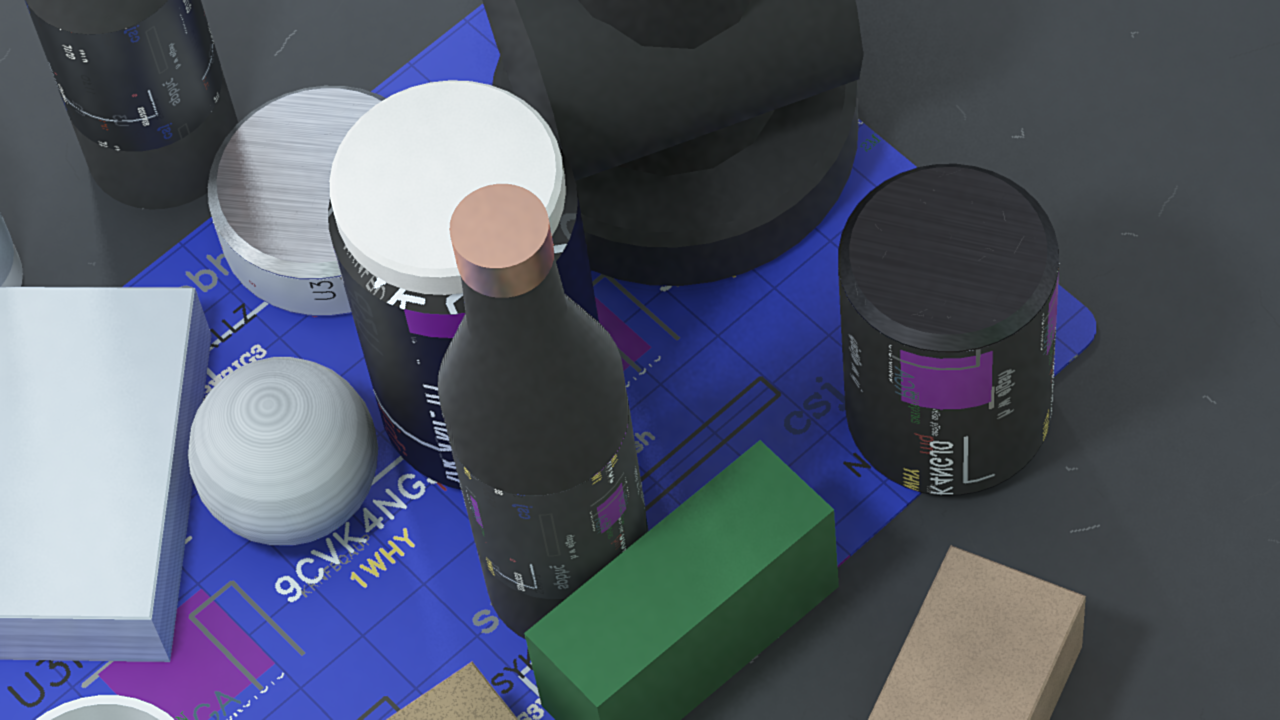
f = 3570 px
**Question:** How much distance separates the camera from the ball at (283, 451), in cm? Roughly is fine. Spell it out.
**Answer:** One hundred twenty-three centimetres.

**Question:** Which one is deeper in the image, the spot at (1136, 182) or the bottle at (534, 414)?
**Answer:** The spot at (1136, 182).

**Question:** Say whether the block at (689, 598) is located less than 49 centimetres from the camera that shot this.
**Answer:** No.

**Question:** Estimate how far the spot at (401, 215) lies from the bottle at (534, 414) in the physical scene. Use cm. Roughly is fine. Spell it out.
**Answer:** Nine centimetres.

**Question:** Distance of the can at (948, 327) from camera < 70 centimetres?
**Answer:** No.

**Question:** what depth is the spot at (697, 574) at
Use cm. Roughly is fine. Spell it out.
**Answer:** One hundred twenty centimetres.

